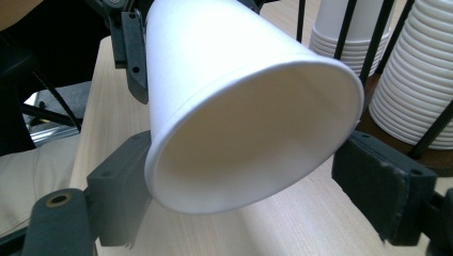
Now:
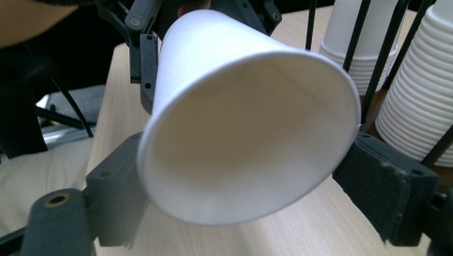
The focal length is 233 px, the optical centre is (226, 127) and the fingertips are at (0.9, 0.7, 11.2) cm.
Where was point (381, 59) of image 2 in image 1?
[374, 43]
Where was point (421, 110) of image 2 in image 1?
[416, 92]
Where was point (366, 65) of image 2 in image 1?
[359, 49]
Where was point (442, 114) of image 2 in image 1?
[438, 96]
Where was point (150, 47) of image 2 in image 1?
[134, 27]
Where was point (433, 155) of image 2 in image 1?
[427, 138]
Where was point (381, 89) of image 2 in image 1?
[375, 73]
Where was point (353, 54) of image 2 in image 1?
[345, 38]
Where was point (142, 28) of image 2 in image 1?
[123, 5]
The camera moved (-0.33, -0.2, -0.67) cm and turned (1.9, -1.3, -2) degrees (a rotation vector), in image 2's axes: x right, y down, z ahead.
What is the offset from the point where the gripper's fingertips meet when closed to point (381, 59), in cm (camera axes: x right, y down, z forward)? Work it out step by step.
Match in image 1: (374, 43)
Lens distortion: small
Corrected for the turn = (374, 43) rotated by (-1.9, 1.3, 2) degrees = (383, 56)
Shift in y = 56 - 59 = -3 px, too small to triangulate
Depth by eye ~ 17.9 cm
Right of the camera ~ 12.1 cm
Down from the camera ~ -5.3 cm
Offset = (right, down, depth) - fingertips = (12.1, -5.3, 17.9) - (0.9, 0.7, 11.2) = (11.2, -6.0, 6.7) cm
Would the fingertips close on that exact spot? no
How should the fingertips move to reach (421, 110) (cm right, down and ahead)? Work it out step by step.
Match in image 1: (416, 92)
Lens distortion: small
Corrected for the turn = (416, 92) rotated by (-1.9, 1.3, 2) degrees = (425, 106)
Shift in x = 425 - 421 = 4 px, too small to triangulate
Depth by eye ~ 16.4 cm
Right of the camera ~ 13.9 cm
Down from the camera ~ -1.2 cm
Offset = (right, down, depth) - fingertips = (13.9, -1.2, 16.4) - (0.9, 0.7, 11.2) = (13.0, -1.9, 5.2) cm
Would the fingertips close on that exact spot? no
